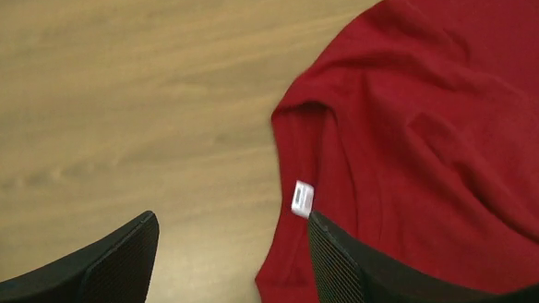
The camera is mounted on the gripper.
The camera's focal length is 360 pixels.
teleop check: sideways distance from claw to the small white neck label? Answer in cm. Roughly is fine. Format: JSON Count right as positive. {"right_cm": 5}
sideways offset the red shirt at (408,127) vs gripper
Answer in cm. Roughly is fine. Format: JSON Use signs: + is right. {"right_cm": 15}
How far forward is the red shirt, measured from the fingertips along where the gripper points? Answer in cm. Roughly is fine. Format: JSON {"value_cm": 15}
Tell me the distance from the viewpoint to the small white neck label. Answer in cm. Roughly is fine. Format: JSON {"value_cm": 31}
